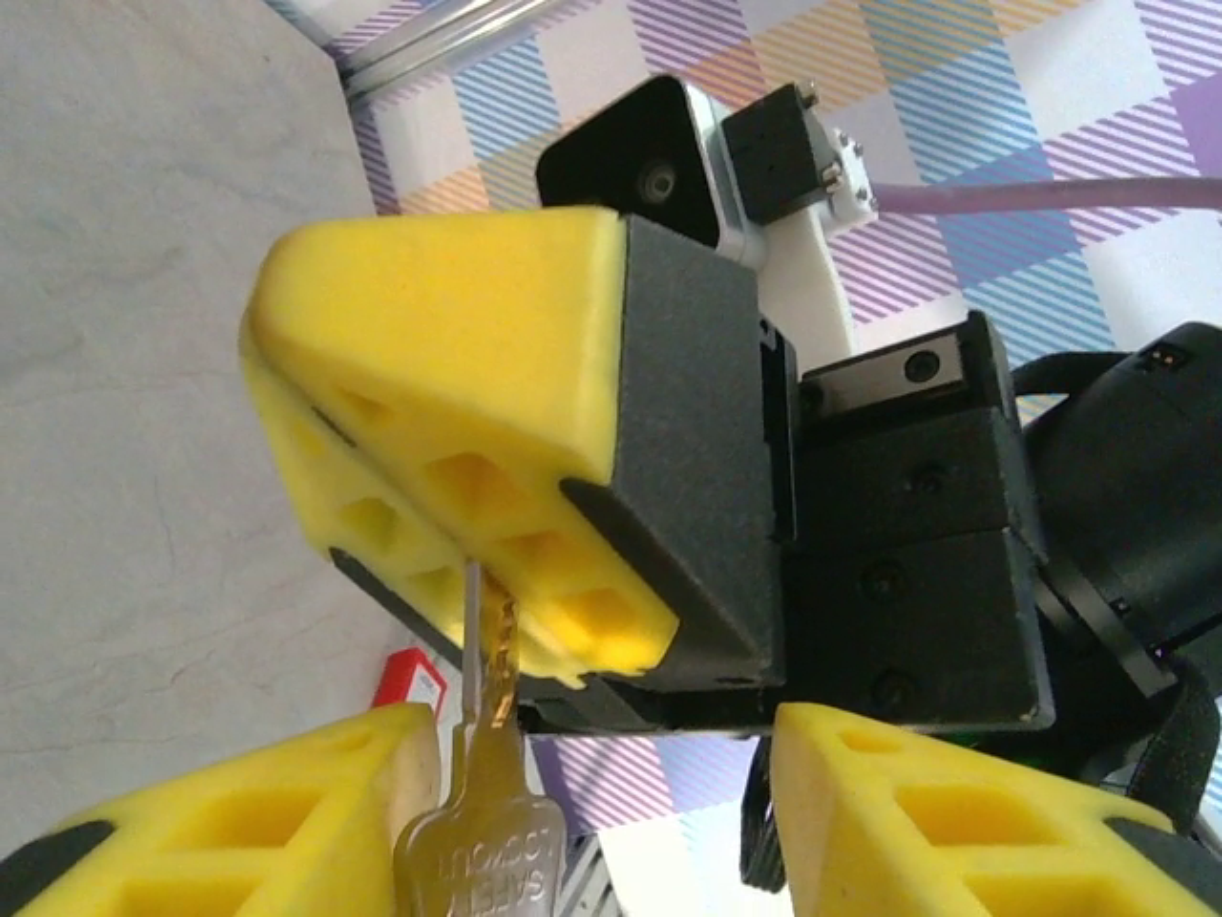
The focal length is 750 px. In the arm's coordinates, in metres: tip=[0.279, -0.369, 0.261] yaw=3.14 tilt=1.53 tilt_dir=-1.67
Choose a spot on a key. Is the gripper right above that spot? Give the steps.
Key: at (480, 845)
Spot straight below the gripper: (606, 744)
Gap right in the picture ≈ -0.006 m
Gap up in the picture ≈ -0.013 m
Picture right, in the arm's axes = (cos(yaw), sin(yaw)) = (cos(3.14), sin(3.14)) = (-1.000, 0.002)
Picture up, in the arm's axes = (-sin(yaw), cos(yaw)) = (-0.002, -1.000)
Move = gap right × picture right + gap up × picture up = -0.006 × (-1.000, 0.002) + (-0.013) × (-0.002, -1.000) = (0.006, 0.013) m
Goal = tip + move = (0.279, -0.369) + (0.006, 0.013) = (0.285, -0.356) m
Length of the move = √(0.006² + 0.013²) = 0.014 m
Lined up (within 0.02 m)? 0.014 < 0.02, so yes
